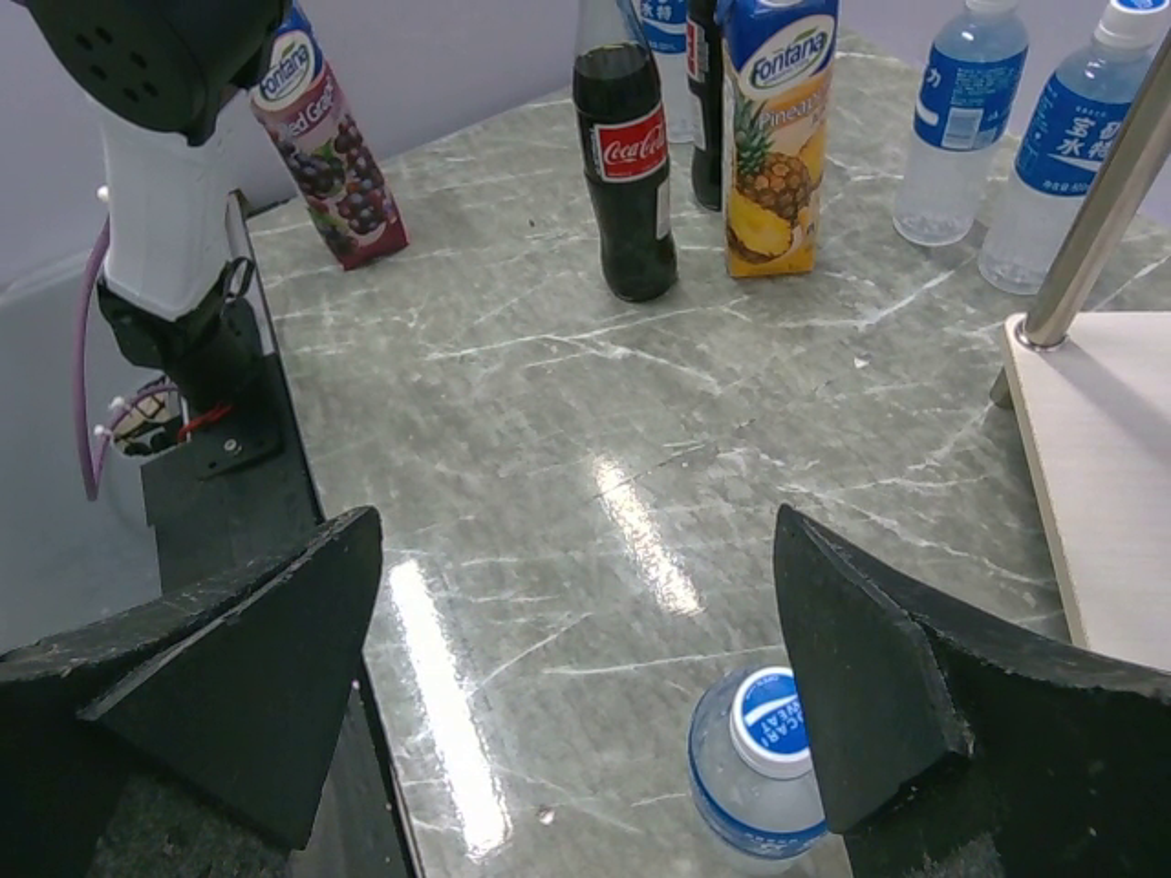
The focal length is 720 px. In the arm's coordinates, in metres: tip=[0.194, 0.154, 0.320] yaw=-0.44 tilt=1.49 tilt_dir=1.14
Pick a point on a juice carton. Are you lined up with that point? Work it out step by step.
Juice carton: pixel (778, 41)
Spot straight below the gripper: (673, 789)
Error right in the picture ≈ 0.099 m
Error up in the picture ≈ 0.393 m
Picture right, in the arm's axes = (cos(yaw), sin(yaw)) = (cos(-0.44), sin(-0.44)) = (0.905, -0.426)
Picture up, in the arm's axes = (-sin(yaw), cos(yaw)) = (0.426, 0.905)
Move = error right × picture right + error up × picture up = 0.099 × (0.905, -0.426) + 0.393 × (0.426, 0.905) = (0.257, 0.313) m
Goal = tip + move = (0.194, 0.154) + (0.257, 0.313) = (0.451, 0.467) m
Length of the move = √(0.257² + 0.313²) = 0.405 m
Lined up (within 0.02 m)? 0.405 ≥ 0.02, so no
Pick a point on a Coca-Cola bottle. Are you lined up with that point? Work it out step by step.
Coca-Cola bottle: pixel (615, 77)
Spot straight below the gripper: (673, 789)
Error right in the picture ≈ -0.005 m
Error up in the picture ≈ 0.387 m
Picture right, in the arm's axes = (cos(yaw), sin(yaw)) = (cos(-0.44), sin(-0.44)) = (0.905, -0.426)
Picture up, in the arm's axes = (-sin(yaw), cos(yaw)) = (0.426, 0.905)
Move = error right × picture right + error up × picture up = -0.005 × (0.905, -0.426) + 0.387 × (0.426, 0.905) = (0.160, 0.352) m
Goal = tip + move = (0.194, 0.154) + (0.160, 0.352) = (0.354, 0.506) m
Length of the move = √(0.160² + 0.352²) = 0.387 m
Lined up (within 0.02 m)? 0.387 ≥ 0.02, so no
